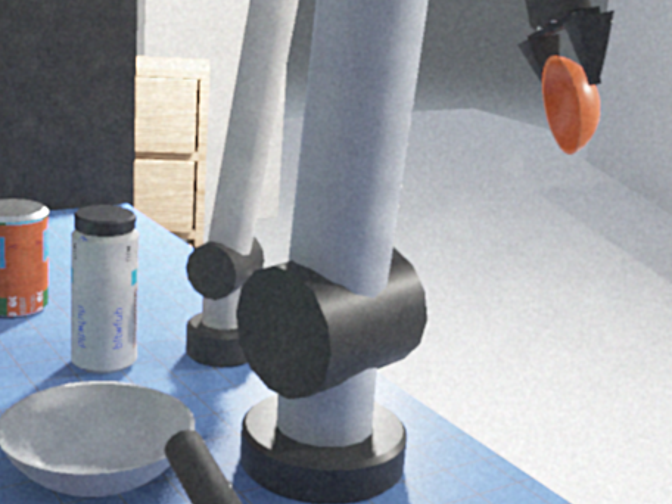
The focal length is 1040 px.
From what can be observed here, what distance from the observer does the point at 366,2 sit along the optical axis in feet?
2.227

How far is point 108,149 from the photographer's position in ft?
4.818

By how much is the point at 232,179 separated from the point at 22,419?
28.2 centimetres

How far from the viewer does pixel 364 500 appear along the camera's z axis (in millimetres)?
787

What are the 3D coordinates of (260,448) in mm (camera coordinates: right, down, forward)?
(-57, 147, 785)

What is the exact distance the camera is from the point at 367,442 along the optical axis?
80.1cm

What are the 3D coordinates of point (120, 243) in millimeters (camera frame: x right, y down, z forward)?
(-192, -7, 924)

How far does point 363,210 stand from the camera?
73.0cm

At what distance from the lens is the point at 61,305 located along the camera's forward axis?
3.658 feet

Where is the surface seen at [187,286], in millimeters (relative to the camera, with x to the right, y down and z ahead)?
(-171, 40, 1199)

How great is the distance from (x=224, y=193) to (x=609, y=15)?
378mm

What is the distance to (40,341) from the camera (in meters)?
1.023

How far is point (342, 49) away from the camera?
0.694 meters

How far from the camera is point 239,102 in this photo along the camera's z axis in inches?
36.33
